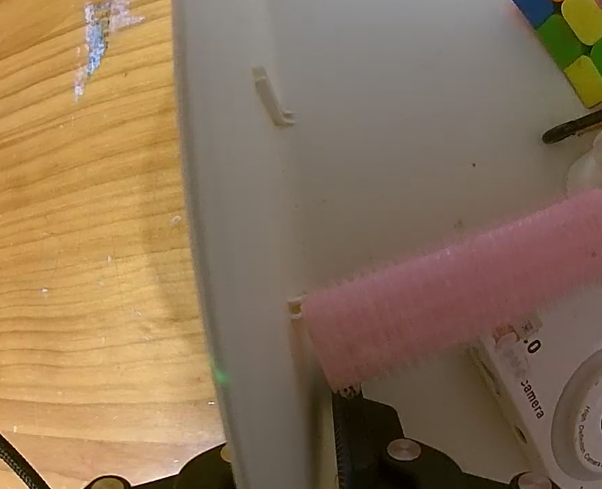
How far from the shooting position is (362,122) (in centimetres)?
34.8

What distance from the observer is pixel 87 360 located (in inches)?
13.93

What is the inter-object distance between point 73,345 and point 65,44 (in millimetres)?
332

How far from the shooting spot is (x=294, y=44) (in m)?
0.36

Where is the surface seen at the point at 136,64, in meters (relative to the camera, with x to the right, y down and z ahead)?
(-0.168, -0.184, 0.379)

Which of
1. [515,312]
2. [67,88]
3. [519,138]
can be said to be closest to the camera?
[515,312]

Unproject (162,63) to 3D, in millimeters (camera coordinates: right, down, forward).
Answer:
(-138, -181, 377)

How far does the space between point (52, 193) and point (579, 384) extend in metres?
0.50

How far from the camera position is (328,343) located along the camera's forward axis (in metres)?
0.10

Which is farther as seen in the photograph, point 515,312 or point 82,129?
point 82,129

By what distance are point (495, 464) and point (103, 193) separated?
0.43 meters

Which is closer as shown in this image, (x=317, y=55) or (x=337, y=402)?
(x=337, y=402)

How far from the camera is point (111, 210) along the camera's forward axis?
365mm

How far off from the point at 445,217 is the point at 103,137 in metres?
0.33

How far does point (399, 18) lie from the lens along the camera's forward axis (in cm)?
35.4

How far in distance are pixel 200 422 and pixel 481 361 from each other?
244 mm

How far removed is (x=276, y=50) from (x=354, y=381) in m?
0.34

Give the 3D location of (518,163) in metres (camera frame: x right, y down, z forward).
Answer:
(0.193, -0.074, 0.334)

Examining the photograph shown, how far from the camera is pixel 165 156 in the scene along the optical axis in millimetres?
367

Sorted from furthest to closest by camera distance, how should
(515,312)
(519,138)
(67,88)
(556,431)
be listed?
(67,88)
(519,138)
(556,431)
(515,312)

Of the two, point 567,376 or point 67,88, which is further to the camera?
point 67,88

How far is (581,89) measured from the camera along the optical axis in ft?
1.06

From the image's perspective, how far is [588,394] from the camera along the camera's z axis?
25.1cm
